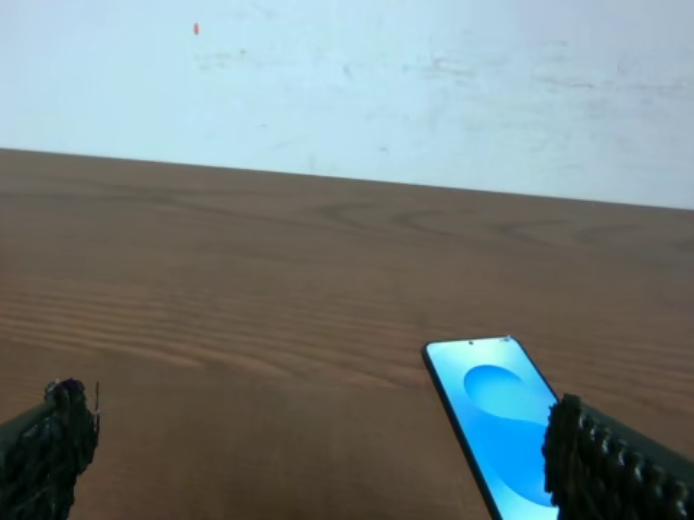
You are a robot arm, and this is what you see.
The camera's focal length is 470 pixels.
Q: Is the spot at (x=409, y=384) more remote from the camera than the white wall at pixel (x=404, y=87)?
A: No.
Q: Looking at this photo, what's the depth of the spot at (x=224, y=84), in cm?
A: 55.3 cm.
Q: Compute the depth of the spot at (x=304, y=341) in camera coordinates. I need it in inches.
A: 13.7 in.
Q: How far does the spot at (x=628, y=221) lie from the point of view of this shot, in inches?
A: 22.7 in.
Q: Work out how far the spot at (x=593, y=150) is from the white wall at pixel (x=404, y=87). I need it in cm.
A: 24.6 cm.
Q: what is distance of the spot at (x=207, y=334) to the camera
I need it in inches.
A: 13.6 in.
